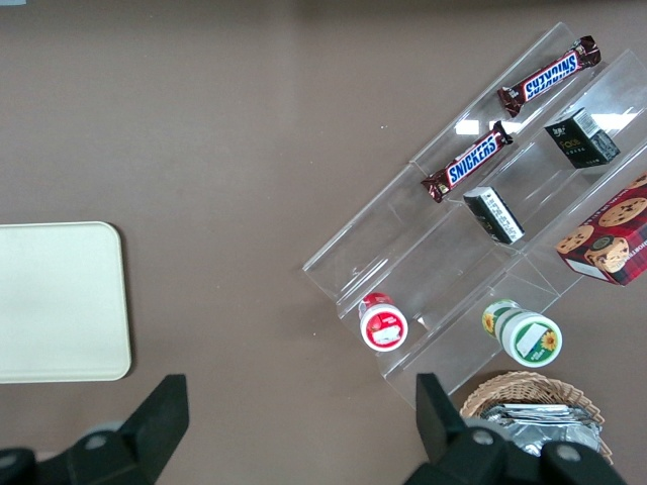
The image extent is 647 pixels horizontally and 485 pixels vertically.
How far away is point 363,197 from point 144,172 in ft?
1.107

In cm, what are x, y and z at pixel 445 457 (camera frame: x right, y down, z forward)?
(2.7, 5.0, 9.3)

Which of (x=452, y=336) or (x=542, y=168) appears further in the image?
(x=542, y=168)

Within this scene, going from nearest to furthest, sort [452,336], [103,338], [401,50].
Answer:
[452,336]
[401,50]
[103,338]

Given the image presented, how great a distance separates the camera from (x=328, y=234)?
620mm

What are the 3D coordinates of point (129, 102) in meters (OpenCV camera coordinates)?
(-0.300, -0.206, 0.606)

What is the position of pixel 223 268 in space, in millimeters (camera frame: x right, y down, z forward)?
(-166, 45, 628)

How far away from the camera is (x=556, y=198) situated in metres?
0.596

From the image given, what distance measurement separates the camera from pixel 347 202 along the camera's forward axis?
615 millimetres

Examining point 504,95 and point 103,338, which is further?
point 103,338

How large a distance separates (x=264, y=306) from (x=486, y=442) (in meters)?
0.557

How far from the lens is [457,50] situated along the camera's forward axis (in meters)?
0.590

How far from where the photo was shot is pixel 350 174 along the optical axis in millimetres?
612

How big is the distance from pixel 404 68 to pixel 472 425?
0.579 meters

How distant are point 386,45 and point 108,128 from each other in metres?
0.434

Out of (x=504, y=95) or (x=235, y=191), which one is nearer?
(x=504, y=95)

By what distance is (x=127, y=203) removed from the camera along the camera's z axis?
620mm

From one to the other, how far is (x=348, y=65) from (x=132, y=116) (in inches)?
13.08

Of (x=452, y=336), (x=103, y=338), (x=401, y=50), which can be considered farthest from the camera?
(x=103, y=338)

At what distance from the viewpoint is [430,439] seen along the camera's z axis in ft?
0.400

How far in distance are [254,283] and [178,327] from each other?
0.142 meters

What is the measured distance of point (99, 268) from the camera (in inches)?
24.77

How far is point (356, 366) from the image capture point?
641 millimetres
